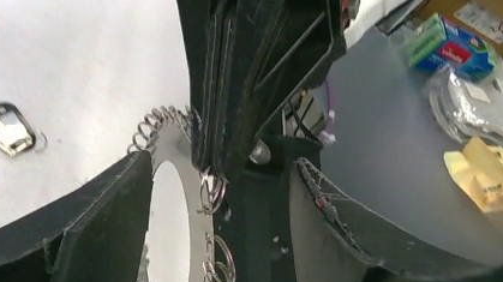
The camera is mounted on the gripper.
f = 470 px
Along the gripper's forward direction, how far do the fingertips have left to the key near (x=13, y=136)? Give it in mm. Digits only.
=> 142
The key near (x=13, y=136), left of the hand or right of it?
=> left
